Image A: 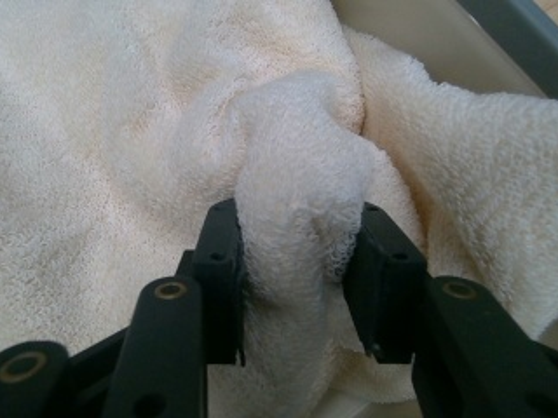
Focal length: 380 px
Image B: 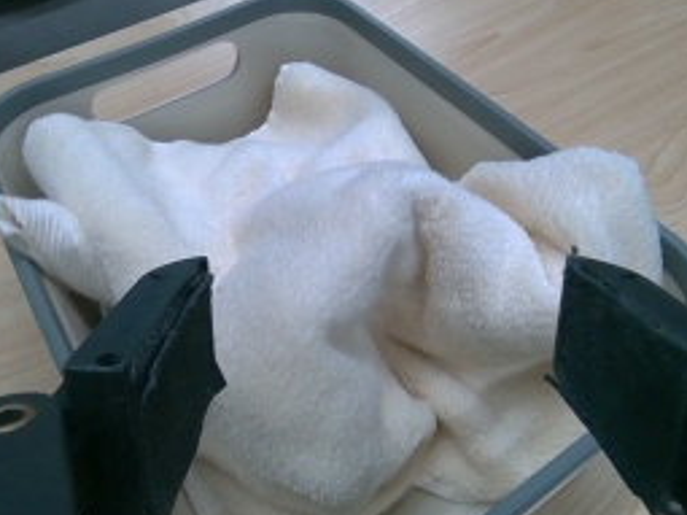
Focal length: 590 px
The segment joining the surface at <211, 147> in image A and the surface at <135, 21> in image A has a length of 66 mm.
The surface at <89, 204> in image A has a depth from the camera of 117 mm.
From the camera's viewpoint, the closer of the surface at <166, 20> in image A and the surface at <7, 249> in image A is the surface at <7, 249> in image A.
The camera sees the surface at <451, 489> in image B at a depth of 227 mm.
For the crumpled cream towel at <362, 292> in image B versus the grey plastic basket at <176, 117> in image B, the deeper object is the grey plastic basket.
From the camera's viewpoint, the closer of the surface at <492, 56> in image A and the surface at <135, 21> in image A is the surface at <492, 56> in image A.
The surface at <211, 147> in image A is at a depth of 100 mm.
